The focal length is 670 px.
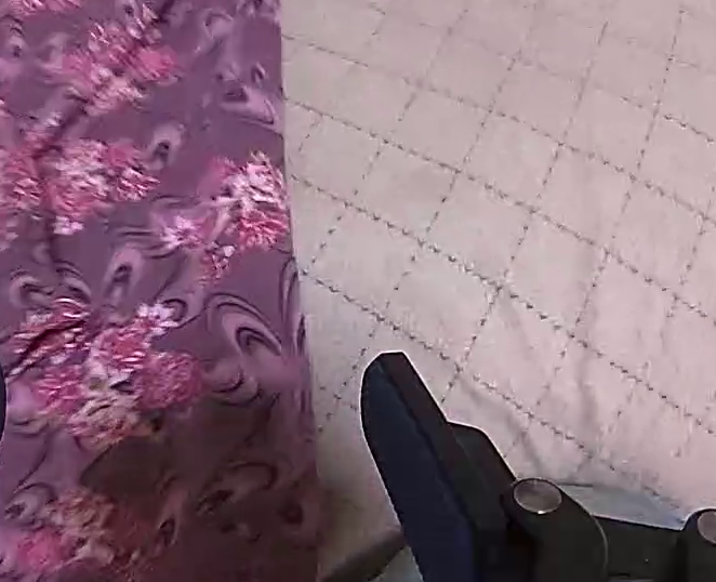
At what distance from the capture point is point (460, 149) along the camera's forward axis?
0.937ft

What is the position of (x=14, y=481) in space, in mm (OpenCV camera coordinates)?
(-143, 89, 255)

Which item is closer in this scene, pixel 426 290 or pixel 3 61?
pixel 426 290

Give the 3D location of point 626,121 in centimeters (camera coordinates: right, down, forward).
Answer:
(12.3, -6.8, 27.4)

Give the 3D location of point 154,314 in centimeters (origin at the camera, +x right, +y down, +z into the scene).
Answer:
(-8.6, 1.1, 27.6)

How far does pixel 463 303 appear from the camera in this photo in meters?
0.26

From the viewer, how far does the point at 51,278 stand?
0.29 meters

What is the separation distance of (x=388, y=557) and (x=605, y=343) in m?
0.11

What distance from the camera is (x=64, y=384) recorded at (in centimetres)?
26.9

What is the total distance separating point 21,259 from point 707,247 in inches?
12.27

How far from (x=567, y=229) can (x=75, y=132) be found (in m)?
0.26

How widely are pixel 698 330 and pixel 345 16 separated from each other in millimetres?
229

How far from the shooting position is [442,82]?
300 mm

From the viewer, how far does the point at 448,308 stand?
10.37 inches

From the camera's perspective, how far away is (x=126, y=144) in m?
0.32

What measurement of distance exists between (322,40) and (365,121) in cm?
5.9

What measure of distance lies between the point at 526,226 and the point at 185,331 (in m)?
0.15

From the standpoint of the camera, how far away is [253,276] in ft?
0.89

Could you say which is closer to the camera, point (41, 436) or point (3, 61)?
point (41, 436)

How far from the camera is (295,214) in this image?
29.1 cm
